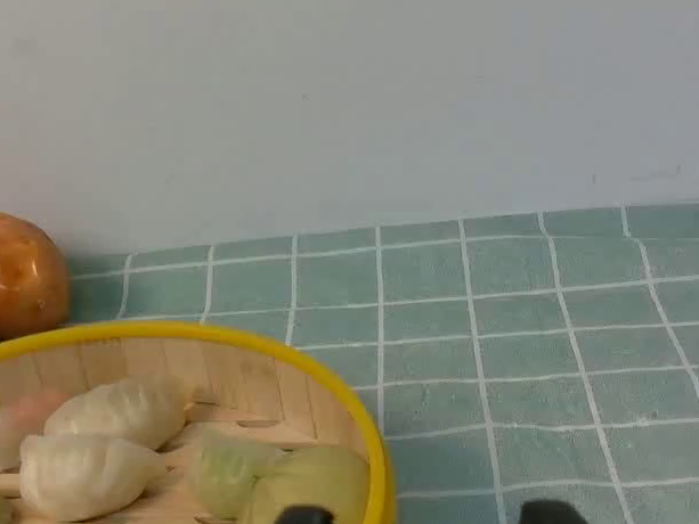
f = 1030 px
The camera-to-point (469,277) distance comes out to 21.8 inches.
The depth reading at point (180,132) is 22.9 inches.
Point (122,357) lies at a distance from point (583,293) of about 9.3 inches.
